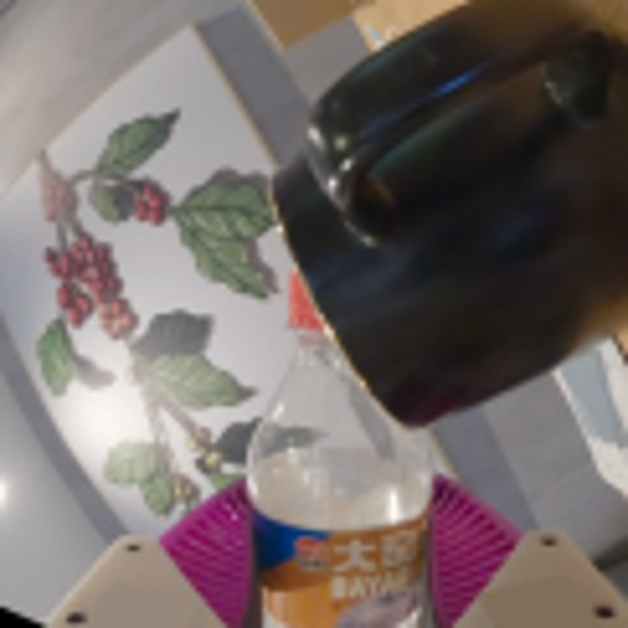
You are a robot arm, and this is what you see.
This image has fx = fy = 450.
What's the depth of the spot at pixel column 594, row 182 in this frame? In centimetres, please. 7.7 cm.
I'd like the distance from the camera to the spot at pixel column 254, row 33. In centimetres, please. 118.6 cm, roughly.
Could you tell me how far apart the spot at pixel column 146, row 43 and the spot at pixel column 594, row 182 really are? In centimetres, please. About 159.3 cm.
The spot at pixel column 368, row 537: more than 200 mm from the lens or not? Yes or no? No.
